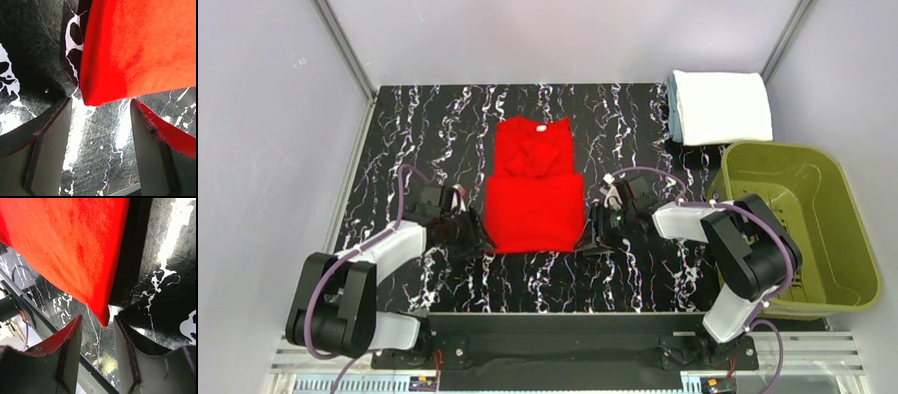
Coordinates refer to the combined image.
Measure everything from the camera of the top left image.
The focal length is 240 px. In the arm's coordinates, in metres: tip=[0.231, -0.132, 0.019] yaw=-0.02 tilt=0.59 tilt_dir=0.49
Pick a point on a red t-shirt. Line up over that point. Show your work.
Red t-shirt: at (185, 6)
Spot straight below the gripper: (98, 104)
Error right in the image ≈ 0.058 m
Error up in the image ≈ 0.055 m
Image right, in the arm's axes = (cos(yaw), sin(yaw)) = (cos(-0.02), sin(-0.02)) = (1.000, -0.020)
Image up, in the arm's axes = (-sin(yaw), cos(yaw)) = (0.020, 1.000)
Move = error right × image right + error up × image up = 0.058 × (1.000, -0.020) + 0.055 × (0.020, 1.000) = (0.059, 0.054) m
Target = tip + move = (0.231, -0.132) + (0.059, 0.054) = (0.290, -0.078) m
Length of the move = √(0.059² + 0.054²) = 0.080 m
Already lined up (within 0.02 m)? 0.080 ≥ 0.02, so no
